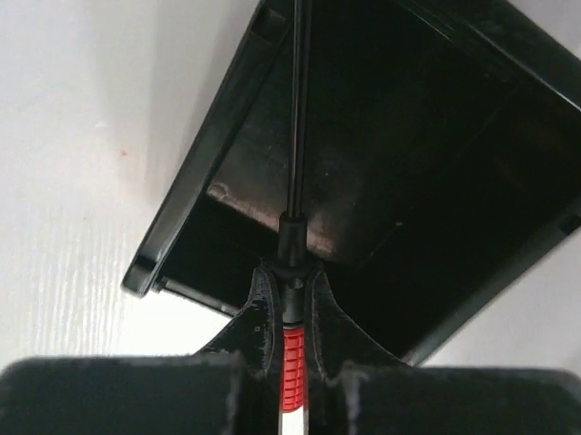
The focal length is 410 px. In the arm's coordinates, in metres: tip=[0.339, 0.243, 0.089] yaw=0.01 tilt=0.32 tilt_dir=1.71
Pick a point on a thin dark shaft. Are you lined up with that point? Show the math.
Thin dark shaft: at (303, 54)
Where the gripper would land: (301, 183)
Error right in the picture ≈ 0.003 m
Error up in the picture ≈ 0.075 m
Picture right, in the arm's axes = (cos(yaw), sin(yaw)) = (cos(0.01), sin(0.01)) = (1.000, 0.010)
Picture up, in the arm's axes = (-sin(yaw), cos(yaw)) = (-0.010, 1.000)
Move = error right × picture right + error up × picture up = 0.003 × (1.000, 0.010) + 0.075 × (-0.010, 1.000) = (0.002, 0.075) m
New position = tip + move = (0.339, 0.243) + (0.002, 0.075) = (0.341, 0.318) m
Length of the move = √(0.002² + 0.075²) = 0.075 m
Lined up (within 0.02 m)? 0.075 ≥ 0.02, so no
